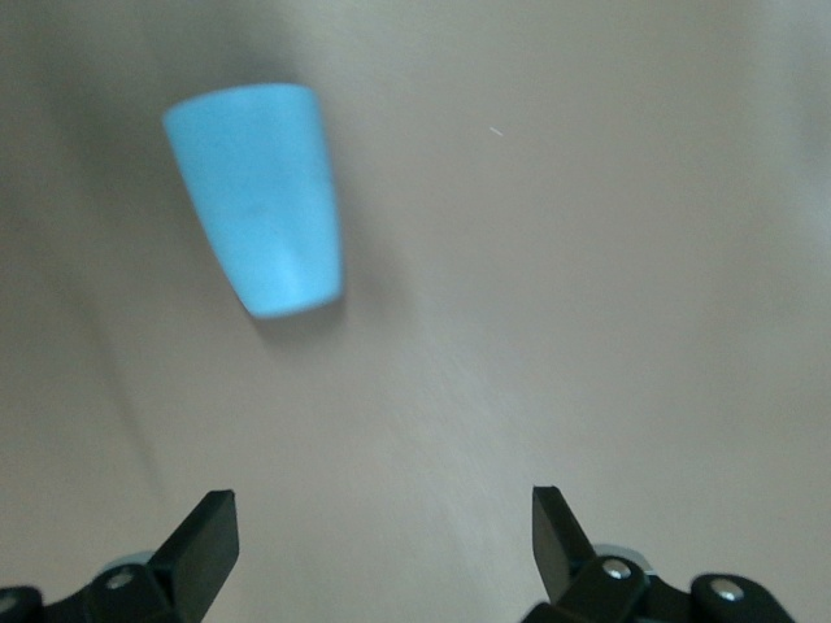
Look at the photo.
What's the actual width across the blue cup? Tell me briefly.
About 6.9 cm, judging by the image.
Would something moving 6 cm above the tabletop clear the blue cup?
no
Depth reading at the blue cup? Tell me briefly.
About 23.4 cm from the camera.
